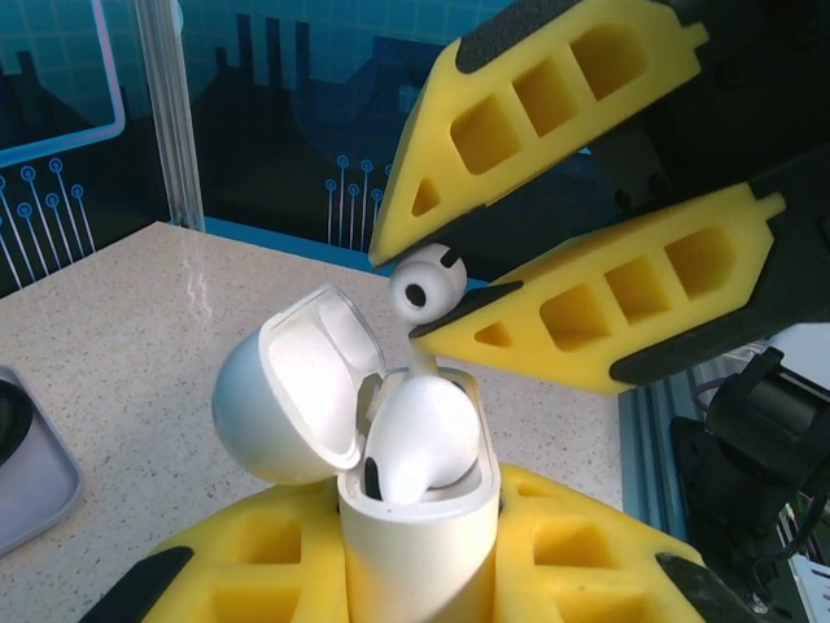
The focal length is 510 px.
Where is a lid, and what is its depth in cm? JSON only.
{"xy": [289, 383], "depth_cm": 6.0}
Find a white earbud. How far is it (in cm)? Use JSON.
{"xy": [424, 434], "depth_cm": 6.3}
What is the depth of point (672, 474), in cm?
45.8
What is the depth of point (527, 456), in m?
0.461
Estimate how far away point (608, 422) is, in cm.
51.0
